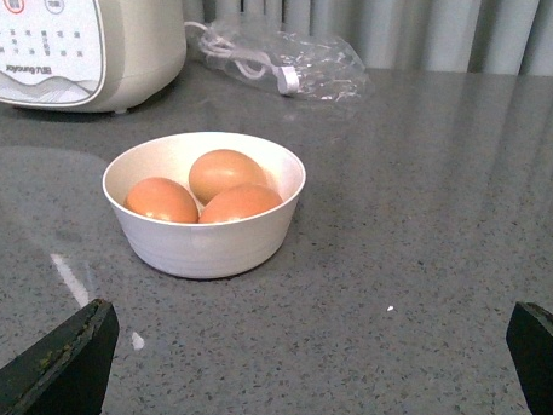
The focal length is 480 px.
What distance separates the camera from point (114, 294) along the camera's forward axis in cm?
26.0

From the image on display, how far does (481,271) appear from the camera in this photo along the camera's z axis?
289mm

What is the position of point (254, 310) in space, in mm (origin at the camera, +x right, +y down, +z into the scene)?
(-12, 54, 253)

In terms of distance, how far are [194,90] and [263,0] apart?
0.587 feet

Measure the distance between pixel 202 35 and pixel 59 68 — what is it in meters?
0.271

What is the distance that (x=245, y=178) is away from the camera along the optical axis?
301 mm

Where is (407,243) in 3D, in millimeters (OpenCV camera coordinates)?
(84, 23, 311)

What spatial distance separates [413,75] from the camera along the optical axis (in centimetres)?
66.1

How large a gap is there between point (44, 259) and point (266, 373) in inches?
6.14

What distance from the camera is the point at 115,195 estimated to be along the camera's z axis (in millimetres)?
272

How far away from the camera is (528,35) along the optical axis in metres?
0.673

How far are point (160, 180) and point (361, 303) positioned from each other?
13.4 cm

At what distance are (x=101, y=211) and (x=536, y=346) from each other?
0.297 meters

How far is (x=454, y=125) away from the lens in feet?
1.644

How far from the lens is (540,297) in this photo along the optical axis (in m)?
0.270

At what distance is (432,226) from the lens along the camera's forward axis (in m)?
0.330

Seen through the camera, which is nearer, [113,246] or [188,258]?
[188,258]

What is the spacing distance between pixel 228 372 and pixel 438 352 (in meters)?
0.101

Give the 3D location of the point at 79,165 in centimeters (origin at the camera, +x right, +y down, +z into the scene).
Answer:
(-16.3, -3.5, 39.2)

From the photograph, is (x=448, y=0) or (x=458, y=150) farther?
(x=448, y=0)

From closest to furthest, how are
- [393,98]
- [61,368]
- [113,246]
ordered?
[61,368] → [113,246] → [393,98]

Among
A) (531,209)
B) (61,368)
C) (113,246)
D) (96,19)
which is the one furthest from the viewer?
(96,19)

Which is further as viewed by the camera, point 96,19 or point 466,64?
point 466,64
